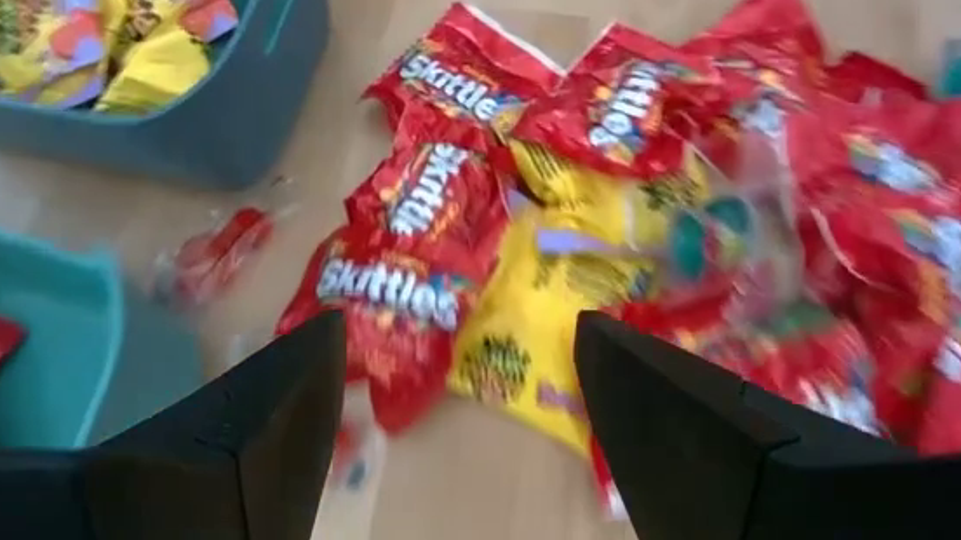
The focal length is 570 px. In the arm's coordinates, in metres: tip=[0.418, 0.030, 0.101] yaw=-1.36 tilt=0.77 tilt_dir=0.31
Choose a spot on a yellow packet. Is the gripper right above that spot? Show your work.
Yellow packet: pixel (530, 326)
Going straight down, the gripper lands at: (479, 402)
Error right in the picture ≈ 0.019 m
Error up in the picture ≈ 0.026 m
Picture right, in the arm's axes = (cos(yaw), sin(yaw)) = (cos(-1.36), sin(-1.36)) = (0.209, -0.978)
Picture up, in the arm's axes = (-sin(yaw), cos(yaw)) = (0.978, 0.209)
Move = error right × picture right + error up × picture up = 0.019 × (0.209, -0.978) + 0.026 × (0.978, 0.209) = (0.029, -0.013) m
Target = tip + move = (0.418, 0.030) + (0.029, -0.013) = (0.447, 0.017) m
Length of the move = √(0.029² + (-0.013)²) = 0.032 m
Lined up (within 0.02 m)? 0.032 ≥ 0.02, so no
